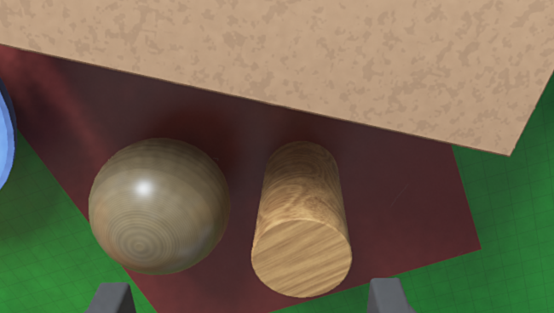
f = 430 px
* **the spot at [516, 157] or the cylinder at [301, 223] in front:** The cylinder at [301, 223].
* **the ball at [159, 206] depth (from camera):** 7.1 in.
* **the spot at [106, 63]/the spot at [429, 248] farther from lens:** The spot at [429, 248].
